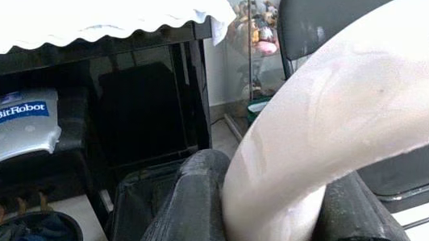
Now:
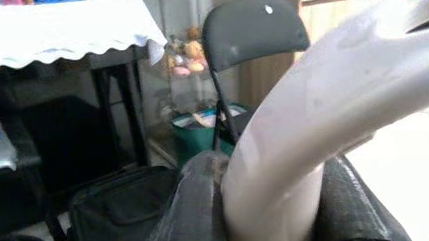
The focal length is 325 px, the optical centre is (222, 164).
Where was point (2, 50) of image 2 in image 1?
[45, 26]
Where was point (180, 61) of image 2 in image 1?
[267, 34]
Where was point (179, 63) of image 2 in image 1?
[265, 37]
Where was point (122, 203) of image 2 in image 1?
[167, 196]
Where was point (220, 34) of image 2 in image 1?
[303, 10]
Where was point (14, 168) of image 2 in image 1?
[51, 150]
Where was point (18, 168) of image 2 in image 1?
[56, 150]
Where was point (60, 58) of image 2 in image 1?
[106, 36]
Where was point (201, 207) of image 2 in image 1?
on the gripper
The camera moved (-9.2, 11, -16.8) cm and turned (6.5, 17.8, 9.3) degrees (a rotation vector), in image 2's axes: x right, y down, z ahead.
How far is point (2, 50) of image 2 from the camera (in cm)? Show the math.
Match in image 1: (45, 26)
Lens distortion: small
With the camera's turn undone = (45, 26) rotated by (-6.5, -17.8, -9.3) degrees = (-131, 83)
Parallax in x = -131 - 2 = -133 px
Pixels from centre = -131 - 222 = -353 px
Depth = (focal length × move right - pixels from centre × move ahead) / parallax = (325 × (-9.2) - (-353) × (-16.8)) / (-133) = (-2990 - 5930.4) / (-133) = -8920.4 / (-133) = 67.1 cm
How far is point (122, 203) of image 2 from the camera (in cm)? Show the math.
Match in image 1: (167, 196)
Lens distortion: small
With the camera's turn undone = (167, 196) rotated by (-6.5, -17.8, -9.3) degrees = (62, 258)
Parallax in x = 62 - 122 = -60 px
Pixels from centre = 62 - 222 = -160 px
Depth = (focal length × move right - pixels from centre × move ahead) / parallax = (325 × (-9.2) - (-160) × (-16.8)) / (-60) = (-2990 - 2688) / (-60) = -5678 / (-60) = 94.6 cm
